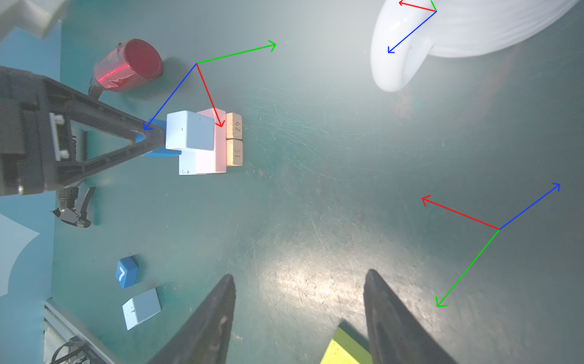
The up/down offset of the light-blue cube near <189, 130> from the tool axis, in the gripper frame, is 3.5 cm up.
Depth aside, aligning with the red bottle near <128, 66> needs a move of 21.2 cm to the left and 7.8 cm up.
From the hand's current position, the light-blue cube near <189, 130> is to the left.
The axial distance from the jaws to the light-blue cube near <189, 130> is 11.0 cm.
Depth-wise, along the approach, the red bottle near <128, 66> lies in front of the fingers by 23.4 cm.
